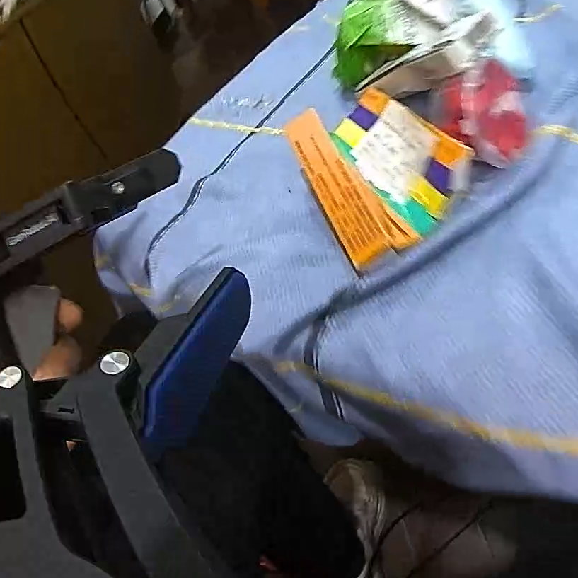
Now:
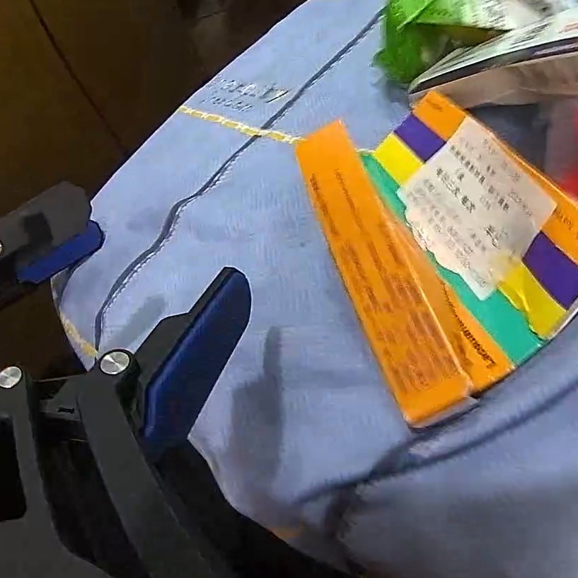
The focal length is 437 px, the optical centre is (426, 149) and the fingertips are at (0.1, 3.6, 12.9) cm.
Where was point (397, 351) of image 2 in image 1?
[349, 228]
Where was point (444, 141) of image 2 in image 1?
[378, 117]
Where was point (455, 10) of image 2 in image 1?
[381, 35]
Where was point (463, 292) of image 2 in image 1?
[390, 200]
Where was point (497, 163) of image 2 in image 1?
[408, 124]
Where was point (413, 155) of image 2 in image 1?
[360, 129]
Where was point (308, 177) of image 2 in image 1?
[294, 141]
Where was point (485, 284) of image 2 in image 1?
[403, 194]
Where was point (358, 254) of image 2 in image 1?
[326, 181]
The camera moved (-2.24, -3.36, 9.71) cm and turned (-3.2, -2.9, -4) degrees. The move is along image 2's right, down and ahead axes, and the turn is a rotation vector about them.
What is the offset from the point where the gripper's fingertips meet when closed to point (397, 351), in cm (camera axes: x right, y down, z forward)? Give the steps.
Match in image 1: (349, 228)
Lens distortion: too large to triangulate
Estimated depth ≈ 11.1 cm
Right of the camera ≈ -0.8 cm
Down from the camera ≈ 5.5 cm
Offset = (right, down, depth) - fingertips = (-0.8, 5.5, 11.1) - (0.1, 3.6, 12.9) = (-0.9, 1.9, -1.8) cm
Would the fingertips close on that exact spot? maybe
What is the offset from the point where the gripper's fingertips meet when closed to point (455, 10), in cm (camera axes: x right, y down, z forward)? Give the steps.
Match in image 1: (381, 35)
Lens distortion: small
With the camera's turn undone = (381, 35) rotated by (3.2, 2.9, 4) degrees = (412, 7)
Disparity in x = 412 - 455 = -43 px
Pixels from centre = 412 - 426 = -14 px
Depth = (focal length × move right - pixels from centre × move ahead) / disparity = (437 × (-2.24) - (-14) × 9.71) / (-43) = (-978.88 - (-135.94)) / (-43) = -842.94 / (-43) = 19.6 cm
Right of the camera ≈ 1.3 cm
Down from the camera ≈ -6.4 cm
Offset = (right, down, depth) - fingertips = (1.3, -6.4, 19.6) - (0.1, 3.6, 12.9) = (1.2, -10.0, 6.7) cm
Would the fingertips close on that exact spot? no
